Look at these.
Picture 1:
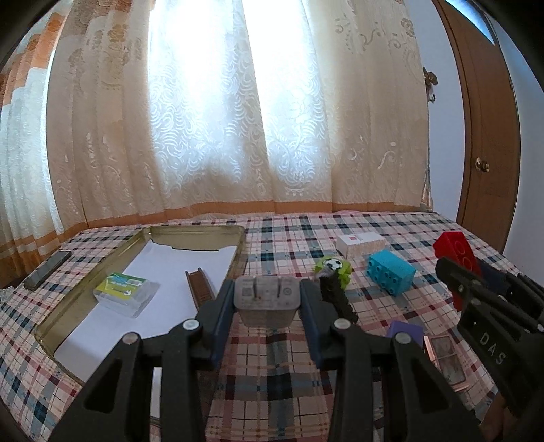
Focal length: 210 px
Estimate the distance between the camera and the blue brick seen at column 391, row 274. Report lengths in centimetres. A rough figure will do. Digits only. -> 23
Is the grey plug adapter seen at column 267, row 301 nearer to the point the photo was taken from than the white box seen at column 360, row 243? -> yes
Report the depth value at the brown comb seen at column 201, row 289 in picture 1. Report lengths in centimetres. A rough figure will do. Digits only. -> 24
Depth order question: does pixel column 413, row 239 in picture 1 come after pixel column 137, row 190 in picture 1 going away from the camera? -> no
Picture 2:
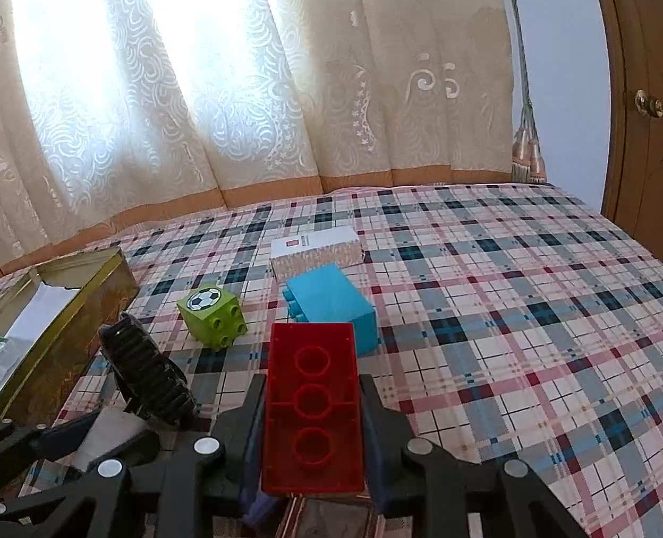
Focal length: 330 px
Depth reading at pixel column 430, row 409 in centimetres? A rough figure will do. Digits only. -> 16
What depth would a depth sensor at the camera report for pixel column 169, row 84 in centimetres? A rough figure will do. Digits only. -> 35
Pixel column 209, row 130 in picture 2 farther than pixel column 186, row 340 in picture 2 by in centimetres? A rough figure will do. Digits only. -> 18
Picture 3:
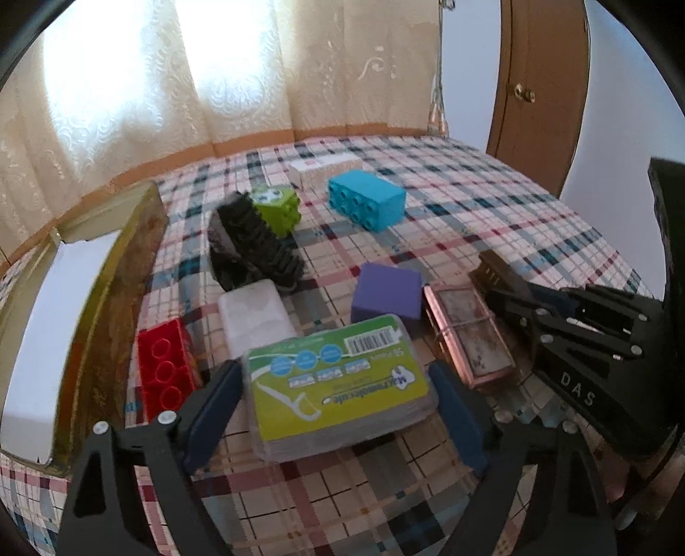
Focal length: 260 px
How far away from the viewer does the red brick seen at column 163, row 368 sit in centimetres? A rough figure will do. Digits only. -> 11
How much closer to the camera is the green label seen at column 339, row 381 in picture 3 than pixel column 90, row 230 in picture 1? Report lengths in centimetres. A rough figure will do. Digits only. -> 39
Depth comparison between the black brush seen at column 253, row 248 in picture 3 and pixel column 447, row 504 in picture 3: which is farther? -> black brush seen at column 253, row 248 in picture 3
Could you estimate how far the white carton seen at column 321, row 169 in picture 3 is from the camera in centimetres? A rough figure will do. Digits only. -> 27
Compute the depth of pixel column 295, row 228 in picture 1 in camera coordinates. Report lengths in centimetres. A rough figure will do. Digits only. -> 44
